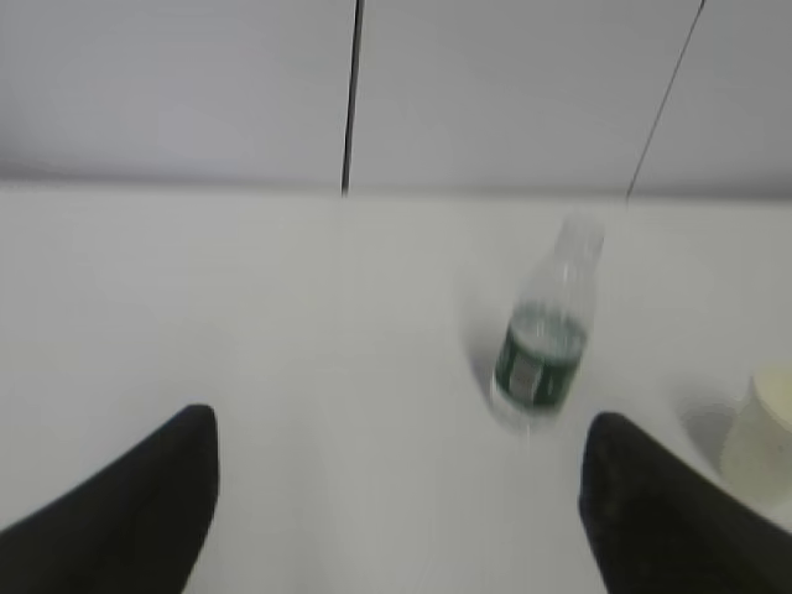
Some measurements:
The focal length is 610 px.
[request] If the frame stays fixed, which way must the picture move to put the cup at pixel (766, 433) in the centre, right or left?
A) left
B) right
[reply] A
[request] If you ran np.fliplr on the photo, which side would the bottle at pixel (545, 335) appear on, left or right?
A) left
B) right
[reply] A
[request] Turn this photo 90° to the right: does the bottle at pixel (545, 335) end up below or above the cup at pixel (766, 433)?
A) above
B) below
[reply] A
